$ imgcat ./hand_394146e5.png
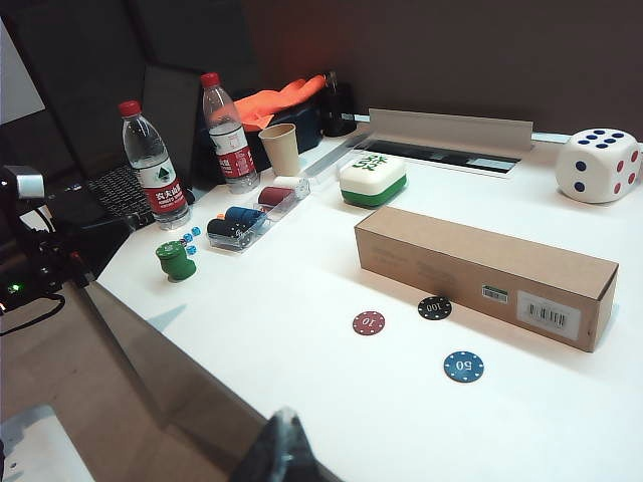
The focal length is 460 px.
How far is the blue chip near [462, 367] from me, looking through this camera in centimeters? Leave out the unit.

45.9

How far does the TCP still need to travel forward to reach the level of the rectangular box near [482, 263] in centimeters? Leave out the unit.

34.2

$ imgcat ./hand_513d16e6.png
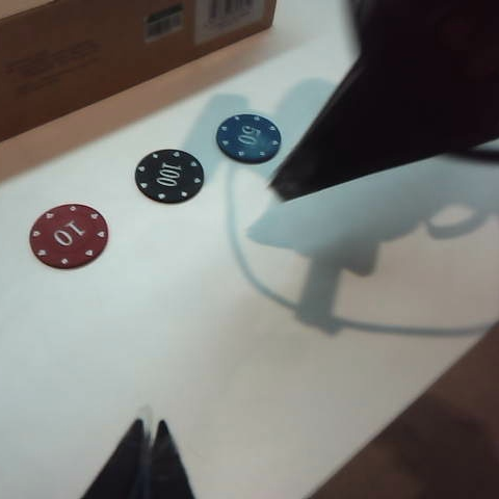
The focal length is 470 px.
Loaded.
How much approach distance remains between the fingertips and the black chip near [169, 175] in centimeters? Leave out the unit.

18.6

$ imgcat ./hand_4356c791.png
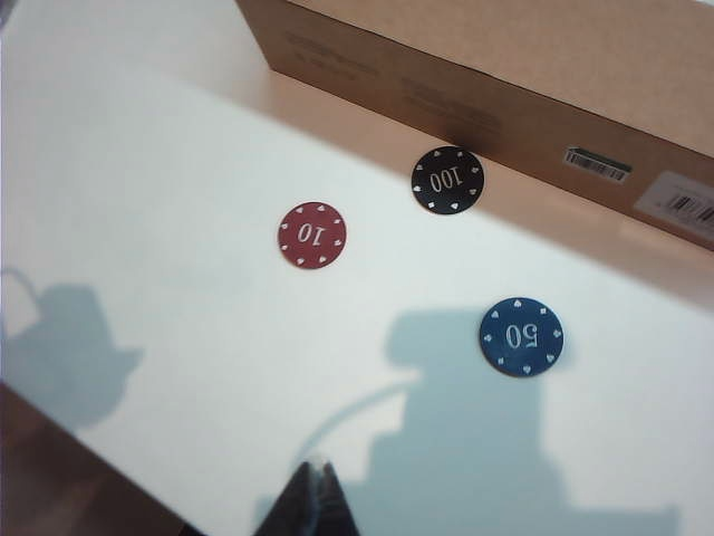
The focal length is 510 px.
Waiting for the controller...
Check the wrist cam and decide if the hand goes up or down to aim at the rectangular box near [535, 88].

up

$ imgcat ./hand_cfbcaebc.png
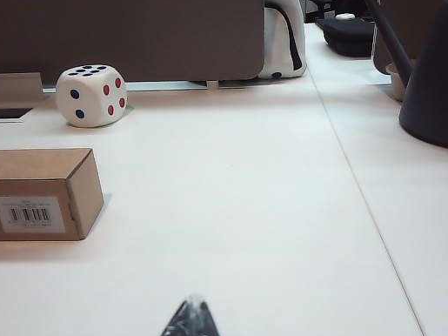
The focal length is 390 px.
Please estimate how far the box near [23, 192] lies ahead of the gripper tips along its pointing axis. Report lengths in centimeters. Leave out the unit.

21.6

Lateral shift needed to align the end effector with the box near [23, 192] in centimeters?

18.2 to the left

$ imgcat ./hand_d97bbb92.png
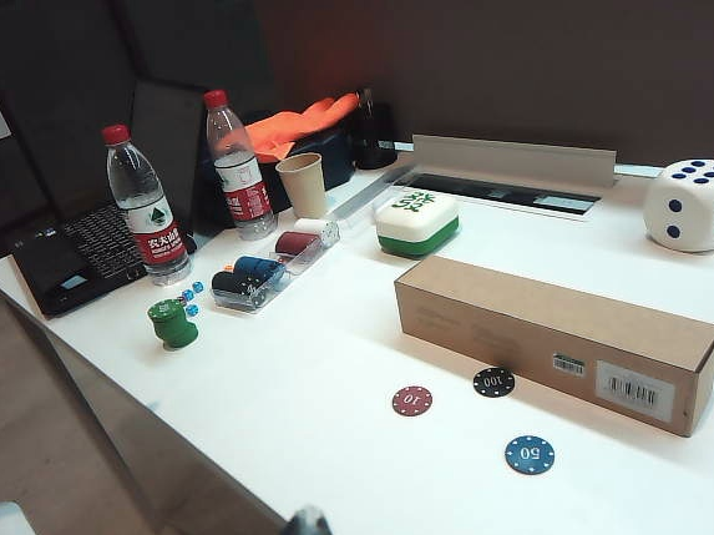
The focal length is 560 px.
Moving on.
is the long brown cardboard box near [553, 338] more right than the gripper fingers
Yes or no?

Yes

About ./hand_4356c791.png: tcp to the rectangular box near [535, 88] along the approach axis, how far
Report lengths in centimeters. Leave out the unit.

15.2

